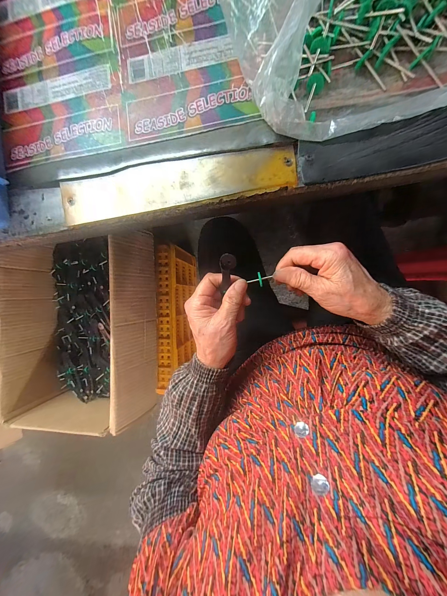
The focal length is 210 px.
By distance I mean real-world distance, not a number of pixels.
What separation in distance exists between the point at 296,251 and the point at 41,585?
7.005 ft

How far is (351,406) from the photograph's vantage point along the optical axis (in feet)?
0.626

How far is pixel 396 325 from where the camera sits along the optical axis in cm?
21.3

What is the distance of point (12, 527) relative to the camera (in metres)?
1.220

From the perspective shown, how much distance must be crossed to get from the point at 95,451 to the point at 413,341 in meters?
1.498

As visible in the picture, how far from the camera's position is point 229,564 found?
5.91 inches

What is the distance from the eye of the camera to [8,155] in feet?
0.921

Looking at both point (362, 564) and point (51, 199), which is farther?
point (51, 199)

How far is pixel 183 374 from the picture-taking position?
27.2 cm

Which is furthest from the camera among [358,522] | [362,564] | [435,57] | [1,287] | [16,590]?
[16,590]

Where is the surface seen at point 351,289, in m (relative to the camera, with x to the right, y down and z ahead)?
(0.125, -0.008, 0.207)

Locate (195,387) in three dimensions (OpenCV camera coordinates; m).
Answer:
(-0.035, 0.109, 0.258)

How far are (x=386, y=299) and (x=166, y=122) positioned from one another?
314 millimetres

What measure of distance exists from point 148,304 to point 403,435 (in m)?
0.468

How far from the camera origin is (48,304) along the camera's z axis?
22.37 inches

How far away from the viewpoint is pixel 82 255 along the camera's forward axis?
1.763ft

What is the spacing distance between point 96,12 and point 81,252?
0.422 meters

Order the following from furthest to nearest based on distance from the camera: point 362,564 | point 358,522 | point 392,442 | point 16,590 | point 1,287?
point 16,590, point 1,287, point 392,442, point 358,522, point 362,564

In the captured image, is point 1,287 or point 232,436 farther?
point 1,287

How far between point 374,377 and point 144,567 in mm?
283

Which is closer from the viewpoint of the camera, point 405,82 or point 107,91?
point 405,82

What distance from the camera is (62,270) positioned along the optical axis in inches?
21.74

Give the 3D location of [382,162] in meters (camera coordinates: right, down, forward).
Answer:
(0.163, -0.139, 0.217)
